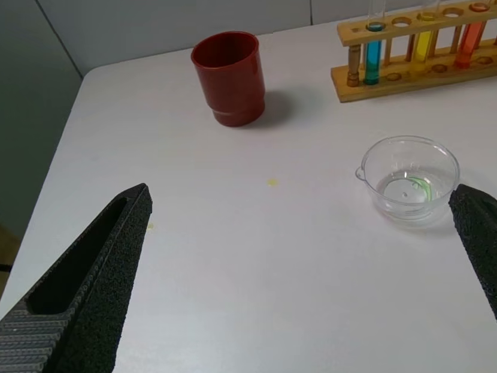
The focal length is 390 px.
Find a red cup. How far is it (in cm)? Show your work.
Position in the image: (226, 54)
Endpoints: (218, 34), (250, 122)
Apparent size = sqrt((250 - 218)^2 + (122 - 34)^2) = 94 px
True size ≈ 11.5 cm
Depth = focal length * true size / apparent size = 390 * 11.5 / 94 = 47.7 cm
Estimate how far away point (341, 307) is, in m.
0.334
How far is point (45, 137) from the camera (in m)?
0.789
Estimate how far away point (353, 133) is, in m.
0.464
